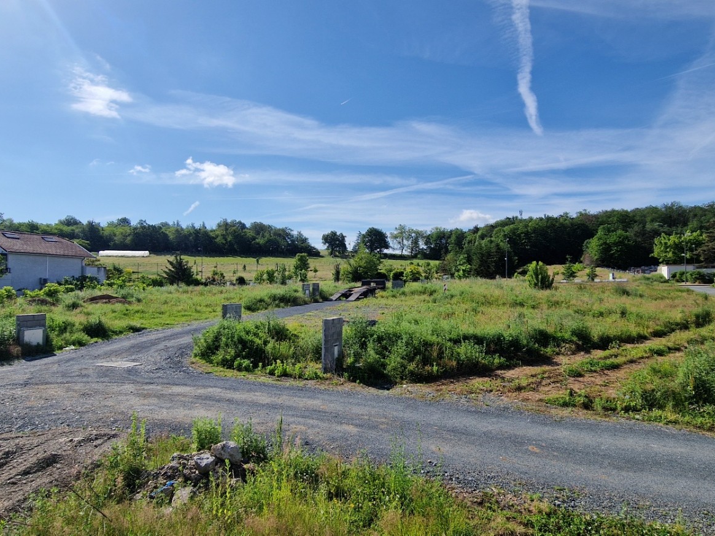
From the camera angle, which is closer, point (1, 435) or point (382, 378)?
point (1, 435)

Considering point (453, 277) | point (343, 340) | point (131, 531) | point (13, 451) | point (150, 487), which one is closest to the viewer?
point (131, 531)

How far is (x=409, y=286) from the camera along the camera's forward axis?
1352 inches

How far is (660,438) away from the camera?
21.4 ft

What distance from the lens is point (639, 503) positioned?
15.0ft

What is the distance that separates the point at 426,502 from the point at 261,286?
36.6 metres

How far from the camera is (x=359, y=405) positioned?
806 centimetres

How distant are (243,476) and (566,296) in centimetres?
2494

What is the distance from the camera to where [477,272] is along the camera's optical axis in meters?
76.3

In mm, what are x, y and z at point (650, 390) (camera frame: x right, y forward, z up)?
(5565, 8128, -2347)

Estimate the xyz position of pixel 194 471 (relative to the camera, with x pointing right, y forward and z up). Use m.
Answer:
(-1.82, 4.74, -2.28)

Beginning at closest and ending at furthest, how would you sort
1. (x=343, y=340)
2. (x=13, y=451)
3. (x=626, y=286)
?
(x=13, y=451) < (x=343, y=340) < (x=626, y=286)

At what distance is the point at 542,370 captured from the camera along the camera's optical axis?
10415mm

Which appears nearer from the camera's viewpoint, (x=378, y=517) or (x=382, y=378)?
(x=378, y=517)

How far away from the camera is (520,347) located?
1176 cm

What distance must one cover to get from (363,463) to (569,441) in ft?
10.7

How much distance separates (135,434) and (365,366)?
539 cm

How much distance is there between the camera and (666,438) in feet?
21.4

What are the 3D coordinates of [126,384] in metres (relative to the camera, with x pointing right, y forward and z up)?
(-5.11, 9.36, -2.58)

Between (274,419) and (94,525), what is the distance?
3.59 m

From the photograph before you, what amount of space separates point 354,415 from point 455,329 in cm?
543

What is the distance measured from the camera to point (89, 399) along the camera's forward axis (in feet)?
26.6
